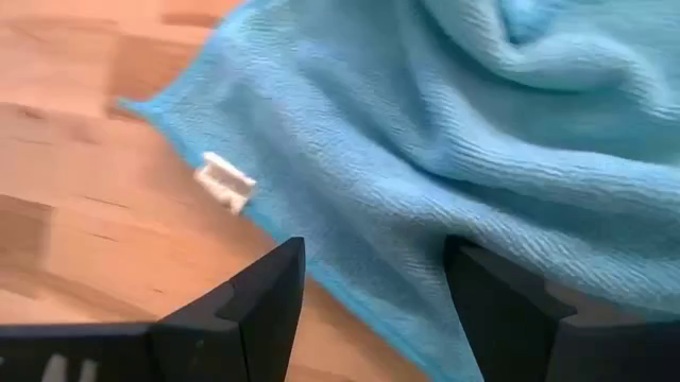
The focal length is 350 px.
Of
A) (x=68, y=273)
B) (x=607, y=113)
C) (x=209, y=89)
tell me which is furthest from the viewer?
(x=68, y=273)

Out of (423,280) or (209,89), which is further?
(209,89)

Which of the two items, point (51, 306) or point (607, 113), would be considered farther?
point (51, 306)

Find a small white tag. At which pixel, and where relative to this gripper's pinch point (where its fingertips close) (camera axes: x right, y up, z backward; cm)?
[224,180], offset (-5.6, 2.3, -2.0)

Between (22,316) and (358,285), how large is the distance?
0.16 meters

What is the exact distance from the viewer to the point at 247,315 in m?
0.06

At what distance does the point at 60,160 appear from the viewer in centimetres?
15.8

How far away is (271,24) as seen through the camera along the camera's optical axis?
0.404ft

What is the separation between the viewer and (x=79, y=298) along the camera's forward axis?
15.2 centimetres

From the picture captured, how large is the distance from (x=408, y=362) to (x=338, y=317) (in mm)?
28

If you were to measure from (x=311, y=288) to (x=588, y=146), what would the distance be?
0.329ft

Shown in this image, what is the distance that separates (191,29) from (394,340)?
0.15 meters

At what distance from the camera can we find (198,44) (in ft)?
0.47

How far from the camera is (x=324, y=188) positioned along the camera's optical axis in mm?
113

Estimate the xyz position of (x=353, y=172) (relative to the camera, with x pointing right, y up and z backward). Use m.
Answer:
(0.003, 0.006, -0.106)

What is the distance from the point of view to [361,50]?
0.12 metres

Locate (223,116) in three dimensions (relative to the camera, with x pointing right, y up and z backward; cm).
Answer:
(-4.6, 2.9, -13.1)

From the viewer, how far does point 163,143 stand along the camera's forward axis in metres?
0.15

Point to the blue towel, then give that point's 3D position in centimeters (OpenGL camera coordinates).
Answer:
(446, 139), at (3.0, 1.5, -10.0)
